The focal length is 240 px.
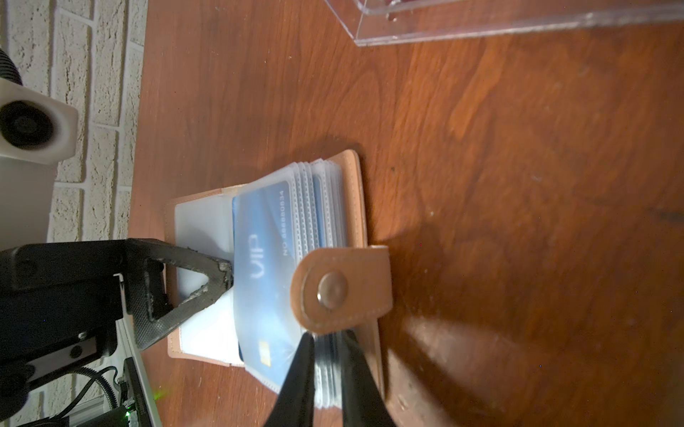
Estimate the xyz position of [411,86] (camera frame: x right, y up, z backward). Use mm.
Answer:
(31, 44, -92)

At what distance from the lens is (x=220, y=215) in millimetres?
160

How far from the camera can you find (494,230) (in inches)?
2.91

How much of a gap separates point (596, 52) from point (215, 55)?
0.248m

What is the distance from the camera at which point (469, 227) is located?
0.258ft

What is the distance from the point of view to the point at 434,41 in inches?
3.39

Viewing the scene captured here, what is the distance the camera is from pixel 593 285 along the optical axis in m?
0.060

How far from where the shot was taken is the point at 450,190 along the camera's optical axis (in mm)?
82

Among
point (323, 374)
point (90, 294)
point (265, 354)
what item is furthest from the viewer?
point (90, 294)

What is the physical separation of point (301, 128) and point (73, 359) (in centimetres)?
20.0

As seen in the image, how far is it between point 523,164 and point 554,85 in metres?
0.020

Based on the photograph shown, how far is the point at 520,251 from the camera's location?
0.229ft

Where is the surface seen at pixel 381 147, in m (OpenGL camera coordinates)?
(0.021, 0.024, -0.100)

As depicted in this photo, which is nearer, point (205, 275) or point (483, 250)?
point (483, 250)

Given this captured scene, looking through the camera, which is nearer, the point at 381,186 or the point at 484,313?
the point at 484,313

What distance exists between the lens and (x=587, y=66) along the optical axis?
6.1 centimetres

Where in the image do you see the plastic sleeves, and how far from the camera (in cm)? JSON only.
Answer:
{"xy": [314, 199], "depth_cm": 10.0}

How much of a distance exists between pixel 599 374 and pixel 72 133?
0.772 ft
